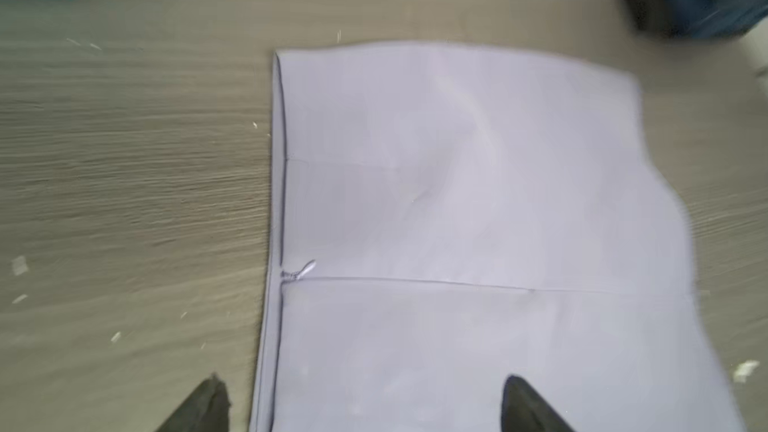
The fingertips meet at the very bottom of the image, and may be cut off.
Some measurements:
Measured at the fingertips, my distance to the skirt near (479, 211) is 0.260 m.
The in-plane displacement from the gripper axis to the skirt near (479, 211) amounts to 0.108 m right and 0.080 m down.
